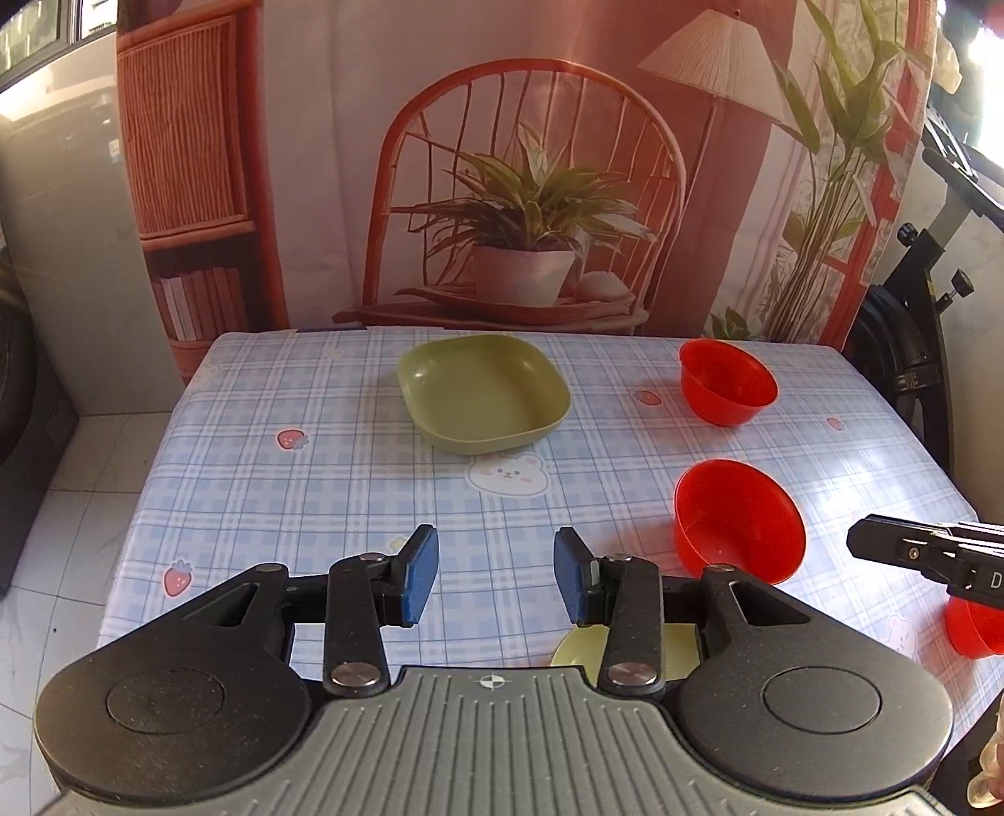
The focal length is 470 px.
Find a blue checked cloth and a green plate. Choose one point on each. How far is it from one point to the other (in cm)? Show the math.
Blue checked cloth: pixel (231, 499), depth ≈ 32.8 cm
Green plate: pixel (482, 392), depth ≈ 44.8 cm
Gap across the image ≈ 21.7 cm
Depth gap = 44.8 - 32.8 = 12.0 cm
Distance = sqrt(gap across the image^2 + depth gap^2) = sqrt(21.7^2 + 12.0^2) = 24.8 cm
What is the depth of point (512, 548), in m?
0.330
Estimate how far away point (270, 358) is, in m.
0.466
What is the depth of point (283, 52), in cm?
34.3
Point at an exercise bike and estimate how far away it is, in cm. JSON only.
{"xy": [883, 321], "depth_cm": 72.3}
